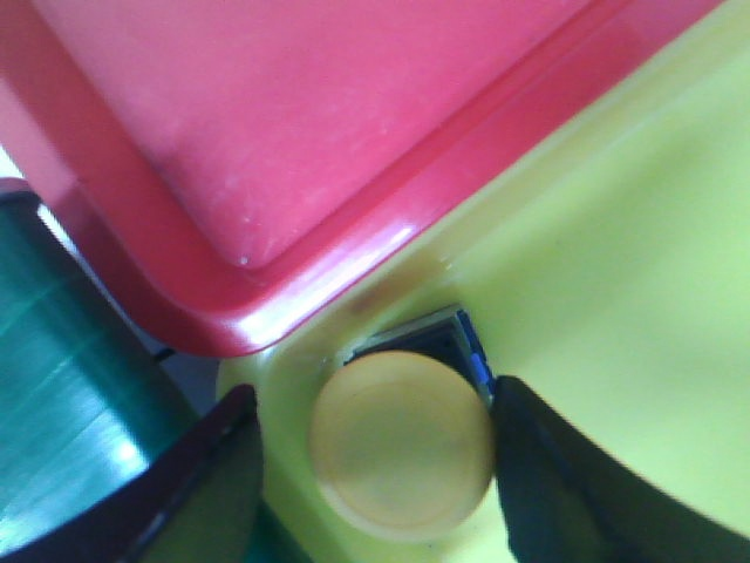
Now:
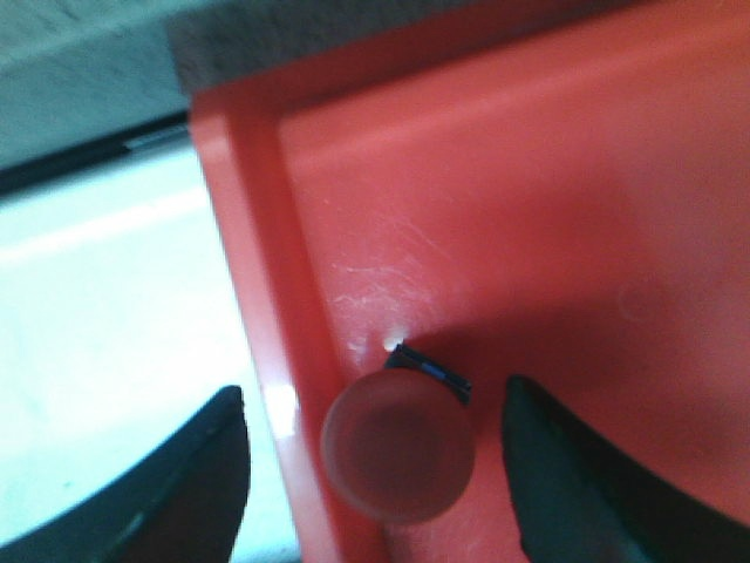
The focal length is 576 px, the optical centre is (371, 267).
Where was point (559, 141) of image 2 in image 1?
out of view
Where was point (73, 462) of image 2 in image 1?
out of view
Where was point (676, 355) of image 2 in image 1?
out of view
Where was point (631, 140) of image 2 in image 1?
out of view
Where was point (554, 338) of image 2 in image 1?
out of view
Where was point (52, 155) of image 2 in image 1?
out of view
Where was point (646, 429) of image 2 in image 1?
out of view
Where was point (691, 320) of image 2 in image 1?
out of view
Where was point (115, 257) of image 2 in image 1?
out of view
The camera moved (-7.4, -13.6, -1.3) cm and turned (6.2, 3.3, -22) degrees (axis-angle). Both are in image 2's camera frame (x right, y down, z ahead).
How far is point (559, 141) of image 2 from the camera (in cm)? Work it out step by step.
Match in image 1: out of view, so can't triangulate
Estimated depth ≈ 21.5 cm
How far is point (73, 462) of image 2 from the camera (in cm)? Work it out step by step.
Match in image 1: out of view, so can't triangulate
Estimated depth ≈ 22.9 cm
